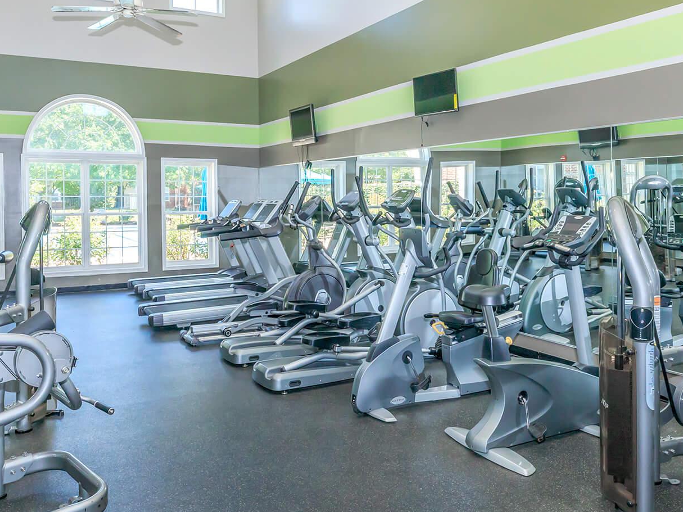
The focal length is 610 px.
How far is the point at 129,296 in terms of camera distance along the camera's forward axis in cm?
901

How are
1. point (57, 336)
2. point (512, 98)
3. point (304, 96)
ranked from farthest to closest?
point (304, 96) → point (512, 98) → point (57, 336)

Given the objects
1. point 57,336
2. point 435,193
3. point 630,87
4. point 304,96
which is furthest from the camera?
point 304,96

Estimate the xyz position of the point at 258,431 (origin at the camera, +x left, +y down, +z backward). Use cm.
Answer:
(51, 106, -383)

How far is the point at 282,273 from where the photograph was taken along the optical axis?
289 inches

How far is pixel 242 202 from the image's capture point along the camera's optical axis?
9.19 metres

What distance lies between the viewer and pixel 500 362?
3.57 m

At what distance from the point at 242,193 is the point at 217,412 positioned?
262 inches

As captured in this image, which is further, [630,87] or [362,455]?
[630,87]

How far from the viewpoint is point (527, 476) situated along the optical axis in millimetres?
3196

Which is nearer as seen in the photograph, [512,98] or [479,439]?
[479,439]

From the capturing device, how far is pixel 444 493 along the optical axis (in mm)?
3025

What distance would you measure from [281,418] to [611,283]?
3080 millimetres

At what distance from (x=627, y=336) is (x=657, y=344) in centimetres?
17

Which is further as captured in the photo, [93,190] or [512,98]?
[93,190]

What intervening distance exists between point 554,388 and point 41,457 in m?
2.74

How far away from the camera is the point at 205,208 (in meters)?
10.2

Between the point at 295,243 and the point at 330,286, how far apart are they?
3.83 metres

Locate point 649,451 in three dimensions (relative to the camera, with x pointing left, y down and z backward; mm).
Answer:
(-1275, 799, -2628)

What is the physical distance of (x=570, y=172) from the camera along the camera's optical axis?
492cm

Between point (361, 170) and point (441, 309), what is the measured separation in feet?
9.15

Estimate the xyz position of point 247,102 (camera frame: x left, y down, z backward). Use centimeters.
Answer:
(165, -268, -1041)

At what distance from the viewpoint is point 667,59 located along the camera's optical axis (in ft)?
13.4
